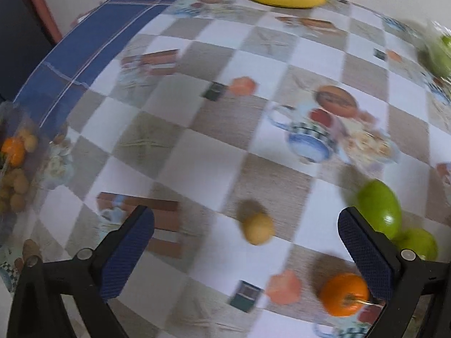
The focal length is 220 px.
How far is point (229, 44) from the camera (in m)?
0.27
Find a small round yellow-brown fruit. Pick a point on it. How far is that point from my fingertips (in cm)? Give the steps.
Where the fingertips would meet: at (243, 199), depth ≈ 13.1 cm
Small round yellow-brown fruit: at (257, 227), depth ≈ 15.4 cm
Forward = object depth − fingertip depth = 15.4 − 13.1 = 2.3 cm
Right of the fingertips ≈ 1.0 cm
Down from the fingertips ≈ 2.8 cm
Distance = √(forward² + right² + down²) = √(2.3² + 1.0² + 2.8²) = 3.8 cm
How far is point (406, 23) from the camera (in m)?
0.32
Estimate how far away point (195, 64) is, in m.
0.26
